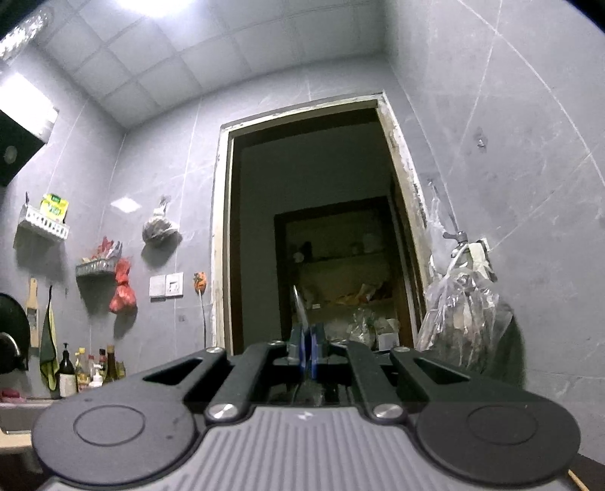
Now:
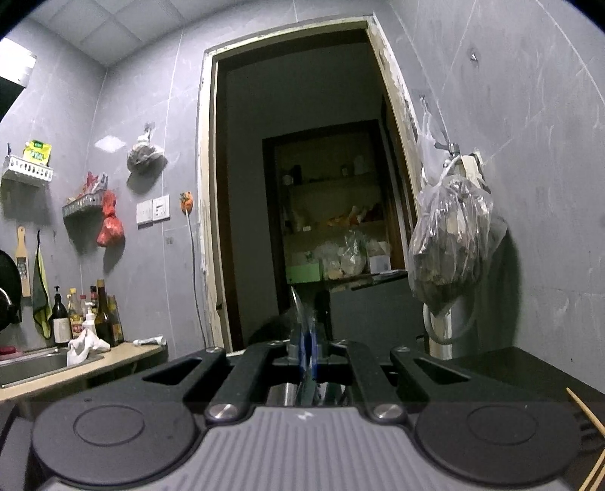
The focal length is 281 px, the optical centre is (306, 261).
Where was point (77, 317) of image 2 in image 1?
[84, 376]
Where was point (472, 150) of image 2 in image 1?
[479, 237]
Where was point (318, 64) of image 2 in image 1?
[330, 141]
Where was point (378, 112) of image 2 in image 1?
[387, 189]
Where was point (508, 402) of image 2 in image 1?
on the gripper
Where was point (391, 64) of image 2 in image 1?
[401, 146]
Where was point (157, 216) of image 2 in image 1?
[170, 292]
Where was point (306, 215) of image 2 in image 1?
[315, 292]
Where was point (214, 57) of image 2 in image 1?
[230, 133]
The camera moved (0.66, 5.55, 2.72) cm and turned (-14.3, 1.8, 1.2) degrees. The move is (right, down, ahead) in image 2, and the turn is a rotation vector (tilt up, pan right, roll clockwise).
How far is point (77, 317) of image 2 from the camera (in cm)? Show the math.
In image 1: (84, 376)
Lens distortion: too large to triangulate
Depth by eye ≈ 88.5 cm
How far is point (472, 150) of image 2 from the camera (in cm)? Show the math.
In image 1: (479, 237)
Lens distortion: too large to triangulate
Depth by eye ≈ 61.7 cm
